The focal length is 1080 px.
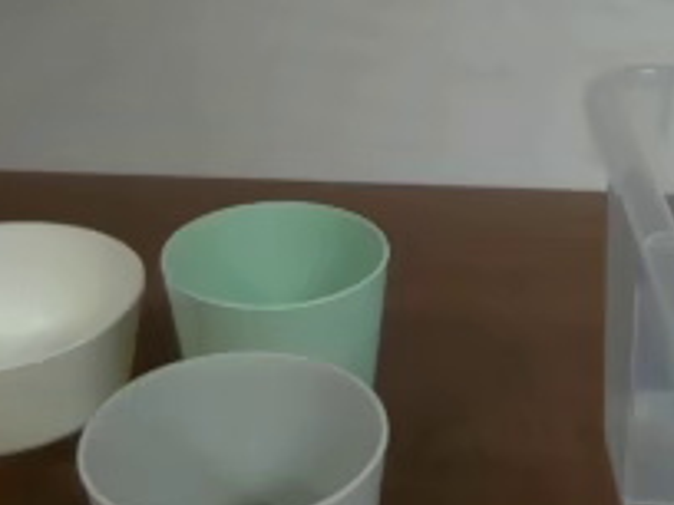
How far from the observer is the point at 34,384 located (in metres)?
0.39

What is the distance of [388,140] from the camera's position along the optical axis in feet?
2.07

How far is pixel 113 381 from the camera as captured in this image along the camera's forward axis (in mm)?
417

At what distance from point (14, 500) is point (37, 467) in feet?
0.06

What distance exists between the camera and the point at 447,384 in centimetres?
44.6

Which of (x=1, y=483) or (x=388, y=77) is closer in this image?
(x=1, y=483)

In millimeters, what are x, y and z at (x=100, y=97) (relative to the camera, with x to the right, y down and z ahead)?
(-133, -88, 646)

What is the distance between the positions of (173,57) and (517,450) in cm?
33.2

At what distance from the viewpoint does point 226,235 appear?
15.55 inches

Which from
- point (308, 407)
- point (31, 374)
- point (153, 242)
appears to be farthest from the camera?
point (153, 242)

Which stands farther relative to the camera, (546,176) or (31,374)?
(546,176)

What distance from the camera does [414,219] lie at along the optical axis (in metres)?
0.59

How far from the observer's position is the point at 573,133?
61.4cm

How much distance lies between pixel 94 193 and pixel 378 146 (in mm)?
164

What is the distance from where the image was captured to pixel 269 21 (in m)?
0.61

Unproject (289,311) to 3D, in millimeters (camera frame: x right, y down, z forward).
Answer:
(-14, 19, 337)

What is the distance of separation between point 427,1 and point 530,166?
0.366 feet

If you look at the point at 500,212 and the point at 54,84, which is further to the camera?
the point at 54,84

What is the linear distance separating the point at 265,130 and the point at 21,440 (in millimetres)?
283

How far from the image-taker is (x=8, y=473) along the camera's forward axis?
40.2 cm

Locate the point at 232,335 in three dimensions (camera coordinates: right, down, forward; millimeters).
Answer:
(-32, 26, 343)

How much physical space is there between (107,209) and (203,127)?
74 mm

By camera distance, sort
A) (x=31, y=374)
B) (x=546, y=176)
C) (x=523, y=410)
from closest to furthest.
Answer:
(x=31, y=374)
(x=523, y=410)
(x=546, y=176)
